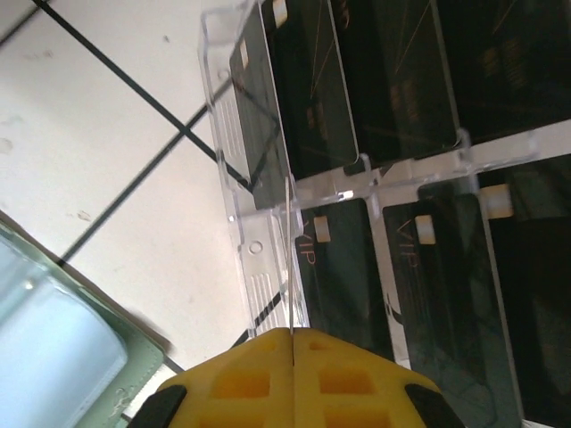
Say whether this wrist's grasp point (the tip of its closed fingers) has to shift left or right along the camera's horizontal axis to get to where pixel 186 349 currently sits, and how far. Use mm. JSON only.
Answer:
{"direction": "left", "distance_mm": 56}

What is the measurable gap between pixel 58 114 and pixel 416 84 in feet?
0.586

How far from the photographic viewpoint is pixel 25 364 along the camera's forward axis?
0.577ft

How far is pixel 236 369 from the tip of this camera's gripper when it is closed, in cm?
2.6

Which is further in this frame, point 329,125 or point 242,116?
point 242,116

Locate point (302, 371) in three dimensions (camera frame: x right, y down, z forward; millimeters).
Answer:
(3, 30, 68)

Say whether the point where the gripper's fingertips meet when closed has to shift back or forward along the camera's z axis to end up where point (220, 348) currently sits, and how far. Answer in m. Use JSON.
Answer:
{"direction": "forward", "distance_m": 0.100}

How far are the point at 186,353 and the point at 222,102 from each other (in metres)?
0.139

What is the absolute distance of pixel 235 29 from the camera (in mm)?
199

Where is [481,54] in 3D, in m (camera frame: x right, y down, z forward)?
(0.060, -0.050, 0.106)

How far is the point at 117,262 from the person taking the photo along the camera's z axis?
0.188 meters

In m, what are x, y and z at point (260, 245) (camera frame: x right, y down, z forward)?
(-0.014, 0.016, 0.197)

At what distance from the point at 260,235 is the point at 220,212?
2.5 centimetres

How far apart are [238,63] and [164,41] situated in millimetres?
49

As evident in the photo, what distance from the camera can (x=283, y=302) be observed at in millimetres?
198

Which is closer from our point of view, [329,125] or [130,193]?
[329,125]

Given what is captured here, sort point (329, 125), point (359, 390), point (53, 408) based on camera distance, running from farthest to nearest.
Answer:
point (53, 408) → point (329, 125) → point (359, 390)

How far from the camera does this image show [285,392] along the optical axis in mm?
61

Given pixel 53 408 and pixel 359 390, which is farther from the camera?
pixel 53 408

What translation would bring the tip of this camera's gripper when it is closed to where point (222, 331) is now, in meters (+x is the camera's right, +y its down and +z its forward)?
(-0.036, 0.028, 0.100)

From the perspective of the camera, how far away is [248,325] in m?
0.195

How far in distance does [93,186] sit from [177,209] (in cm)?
4.6

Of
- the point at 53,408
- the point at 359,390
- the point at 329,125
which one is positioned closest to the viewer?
the point at 359,390

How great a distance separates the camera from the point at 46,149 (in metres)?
0.185

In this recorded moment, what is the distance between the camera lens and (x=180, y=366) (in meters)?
0.190

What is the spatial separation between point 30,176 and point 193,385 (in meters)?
0.175

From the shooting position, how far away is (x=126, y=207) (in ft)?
0.620
